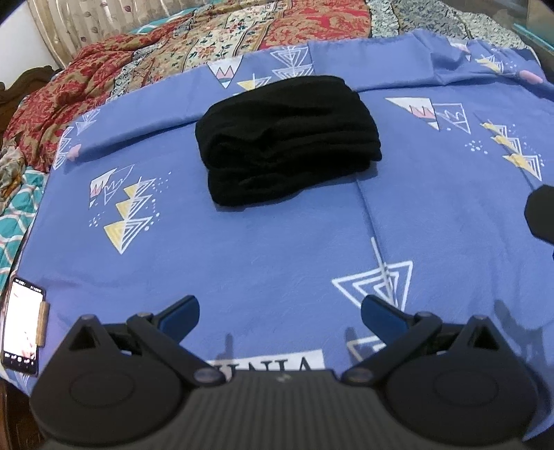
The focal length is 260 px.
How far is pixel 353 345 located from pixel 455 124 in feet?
1.13

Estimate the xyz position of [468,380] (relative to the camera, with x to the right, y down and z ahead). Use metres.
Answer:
(0.049, 0.038, 0.047)

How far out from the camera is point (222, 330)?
21.9 cm

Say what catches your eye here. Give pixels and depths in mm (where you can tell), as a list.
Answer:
- folded black pants (287,139): 246 mm
- phone (19,325)
- white printed label (277,361): 196 mm

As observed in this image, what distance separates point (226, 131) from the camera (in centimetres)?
23.6

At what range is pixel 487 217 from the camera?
0.21 meters

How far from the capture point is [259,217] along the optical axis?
0.28 meters

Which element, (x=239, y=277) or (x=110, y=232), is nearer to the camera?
(x=239, y=277)

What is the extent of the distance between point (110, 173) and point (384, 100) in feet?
1.68

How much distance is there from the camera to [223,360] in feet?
0.67

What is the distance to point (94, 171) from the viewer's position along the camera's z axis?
439 mm

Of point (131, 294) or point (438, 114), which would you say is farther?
point (438, 114)

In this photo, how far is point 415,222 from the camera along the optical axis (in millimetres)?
233

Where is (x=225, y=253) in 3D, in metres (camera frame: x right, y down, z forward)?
(-0.061, 0.017, 0.263)

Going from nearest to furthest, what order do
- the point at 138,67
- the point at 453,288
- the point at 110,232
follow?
the point at 453,288 → the point at 110,232 → the point at 138,67

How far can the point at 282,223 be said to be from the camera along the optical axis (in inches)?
10.63

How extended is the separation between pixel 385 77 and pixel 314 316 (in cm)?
41.4

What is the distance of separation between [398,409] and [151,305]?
0.26 metres
